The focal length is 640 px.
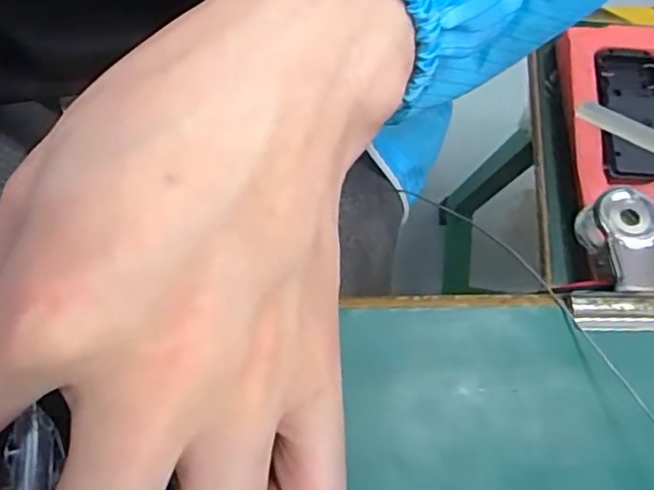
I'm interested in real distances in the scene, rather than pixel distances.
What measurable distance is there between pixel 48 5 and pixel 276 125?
0.22m

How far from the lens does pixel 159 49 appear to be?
146mm

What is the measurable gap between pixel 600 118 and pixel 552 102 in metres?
0.34

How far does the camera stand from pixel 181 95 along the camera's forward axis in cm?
13.7

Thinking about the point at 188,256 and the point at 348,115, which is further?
the point at 348,115

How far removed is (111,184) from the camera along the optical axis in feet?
0.41

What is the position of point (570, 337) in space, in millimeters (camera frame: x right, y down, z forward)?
(69, 26, 194)

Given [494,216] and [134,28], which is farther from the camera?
[494,216]

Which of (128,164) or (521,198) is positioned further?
(521,198)

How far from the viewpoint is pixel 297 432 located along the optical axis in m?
0.15

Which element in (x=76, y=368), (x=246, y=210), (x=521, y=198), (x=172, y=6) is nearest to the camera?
(x=76, y=368)

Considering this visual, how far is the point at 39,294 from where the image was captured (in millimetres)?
112

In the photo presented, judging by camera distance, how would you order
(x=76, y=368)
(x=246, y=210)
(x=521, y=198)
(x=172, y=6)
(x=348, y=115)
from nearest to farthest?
(x=76, y=368) < (x=246, y=210) < (x=348, y=115) < (x=172, y=6) < (x=521, y=198)

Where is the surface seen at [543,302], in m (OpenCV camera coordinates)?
(0.063, 0.016, 0.196)

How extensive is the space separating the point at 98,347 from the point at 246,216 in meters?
0.04

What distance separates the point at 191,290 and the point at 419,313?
8.5 cm

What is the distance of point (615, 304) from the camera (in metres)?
0.20

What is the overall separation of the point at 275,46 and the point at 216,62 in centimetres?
1.5

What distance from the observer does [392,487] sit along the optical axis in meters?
0.18

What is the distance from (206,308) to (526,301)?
105 millimetres

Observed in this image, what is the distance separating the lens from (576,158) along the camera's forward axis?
547 millimetres

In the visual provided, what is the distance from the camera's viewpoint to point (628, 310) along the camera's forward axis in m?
0.20

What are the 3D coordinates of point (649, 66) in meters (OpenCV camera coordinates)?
(0.276, -0.157, 0.567)
